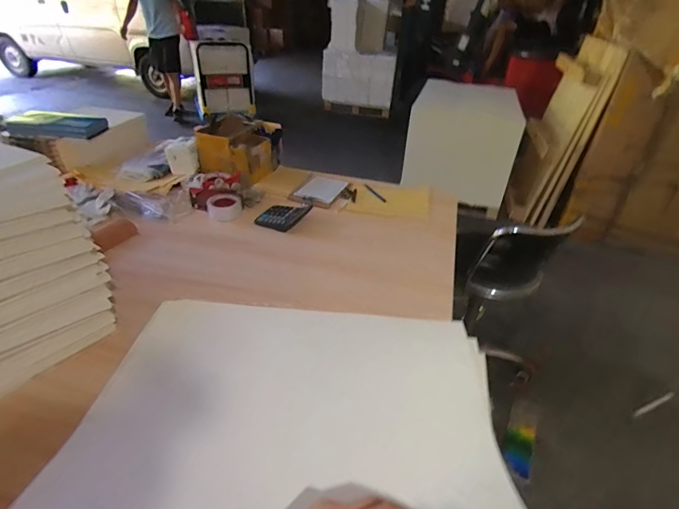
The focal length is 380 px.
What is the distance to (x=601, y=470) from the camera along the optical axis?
140.4cm

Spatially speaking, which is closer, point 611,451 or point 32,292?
point 32,292

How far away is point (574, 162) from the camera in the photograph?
238.3 cm

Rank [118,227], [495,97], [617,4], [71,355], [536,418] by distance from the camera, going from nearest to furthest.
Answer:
[71,355] < [118,227] < [536,418] < [617,4] < [495,97]

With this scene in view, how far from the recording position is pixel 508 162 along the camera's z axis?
101.42 inches

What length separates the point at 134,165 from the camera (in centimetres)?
128.1

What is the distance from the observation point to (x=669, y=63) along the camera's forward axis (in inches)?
70.96

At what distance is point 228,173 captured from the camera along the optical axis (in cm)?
123.4

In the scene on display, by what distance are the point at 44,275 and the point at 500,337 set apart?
5.651 feet

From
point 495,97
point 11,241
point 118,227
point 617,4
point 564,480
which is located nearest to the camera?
point 11,241

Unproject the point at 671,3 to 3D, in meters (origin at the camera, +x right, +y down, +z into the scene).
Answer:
(1.577, -1.195, 1.710)

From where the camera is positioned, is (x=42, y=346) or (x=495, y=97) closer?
(x=42, y=346)

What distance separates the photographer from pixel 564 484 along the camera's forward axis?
4.519 feet

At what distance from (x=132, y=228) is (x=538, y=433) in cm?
164.9

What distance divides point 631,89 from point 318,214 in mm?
2033

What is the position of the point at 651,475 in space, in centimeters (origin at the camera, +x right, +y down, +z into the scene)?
(113.9, 80.5, 135.4)

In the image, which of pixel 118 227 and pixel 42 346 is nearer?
pixel 42 346

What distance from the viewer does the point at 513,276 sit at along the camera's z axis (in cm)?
122.8

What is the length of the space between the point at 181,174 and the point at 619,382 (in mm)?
1944

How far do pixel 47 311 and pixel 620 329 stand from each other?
224.9 centimetres

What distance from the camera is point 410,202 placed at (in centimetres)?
124.2

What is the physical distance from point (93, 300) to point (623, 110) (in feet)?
8.589

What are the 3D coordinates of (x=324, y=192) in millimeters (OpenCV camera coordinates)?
(-45, -204, 1256)
